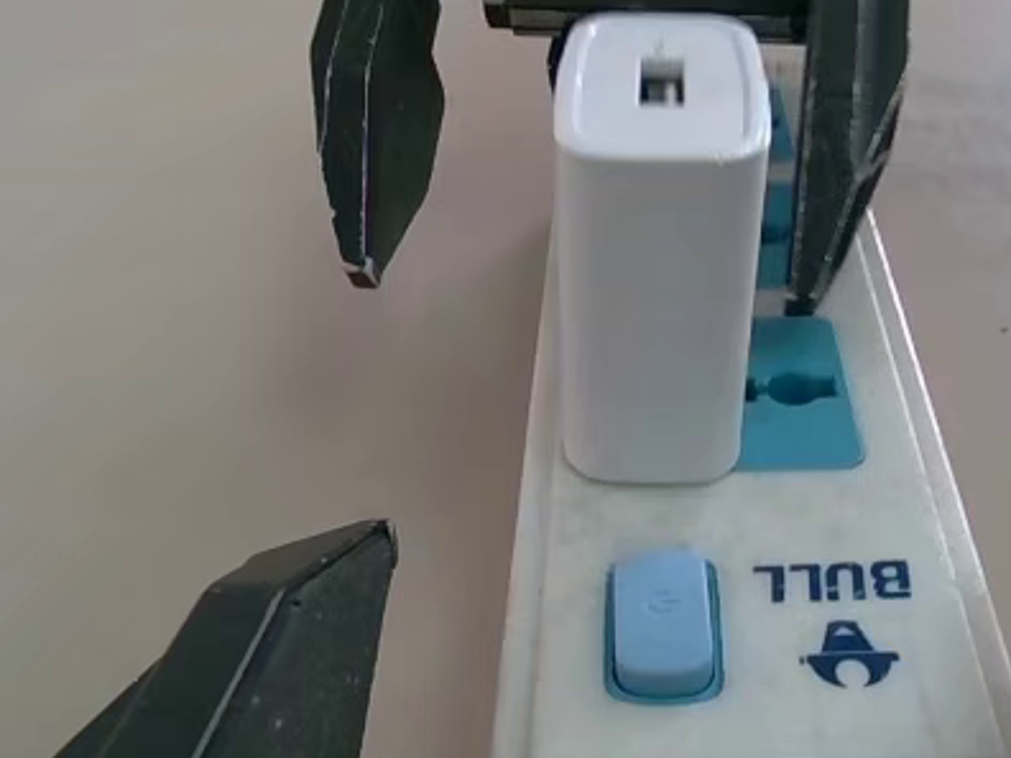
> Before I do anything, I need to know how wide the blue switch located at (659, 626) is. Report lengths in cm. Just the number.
1.3
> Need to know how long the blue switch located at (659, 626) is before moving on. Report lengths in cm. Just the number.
1.8
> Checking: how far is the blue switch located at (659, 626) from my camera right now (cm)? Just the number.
11.0
